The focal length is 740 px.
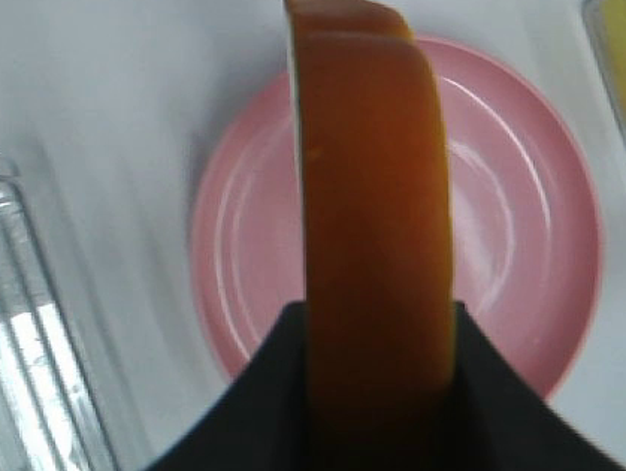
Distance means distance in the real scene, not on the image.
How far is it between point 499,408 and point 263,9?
1.027 feet

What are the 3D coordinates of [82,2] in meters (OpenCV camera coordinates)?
(-0.107, -0.109, 0.346)

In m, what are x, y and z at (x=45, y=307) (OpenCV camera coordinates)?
(-0.117, 0.031, 0.342)

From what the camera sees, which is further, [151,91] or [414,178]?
[151,91]

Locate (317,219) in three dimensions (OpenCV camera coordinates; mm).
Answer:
(0, -2, 82)

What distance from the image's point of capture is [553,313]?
382mm

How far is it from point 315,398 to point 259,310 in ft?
0.897

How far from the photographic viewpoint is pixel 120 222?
350mm

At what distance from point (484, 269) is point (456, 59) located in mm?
111

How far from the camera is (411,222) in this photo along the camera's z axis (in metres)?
0.082

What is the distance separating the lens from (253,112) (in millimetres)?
339

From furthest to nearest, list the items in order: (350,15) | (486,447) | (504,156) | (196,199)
(504,156), (196,199), (350,15), (486,447)

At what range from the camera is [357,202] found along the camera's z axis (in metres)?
0.081

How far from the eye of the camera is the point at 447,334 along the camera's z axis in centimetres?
8.8

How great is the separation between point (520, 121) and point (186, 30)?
17.5 cm

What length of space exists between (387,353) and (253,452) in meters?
0.018

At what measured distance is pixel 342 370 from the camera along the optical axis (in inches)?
3.34

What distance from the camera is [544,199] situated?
0.384 m

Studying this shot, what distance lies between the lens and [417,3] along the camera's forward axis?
384 millimetres

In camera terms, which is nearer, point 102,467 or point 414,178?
point 414,178

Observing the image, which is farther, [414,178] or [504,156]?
[504,156]

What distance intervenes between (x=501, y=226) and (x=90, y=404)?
0.217m

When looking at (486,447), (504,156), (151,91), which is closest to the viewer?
(486,447)
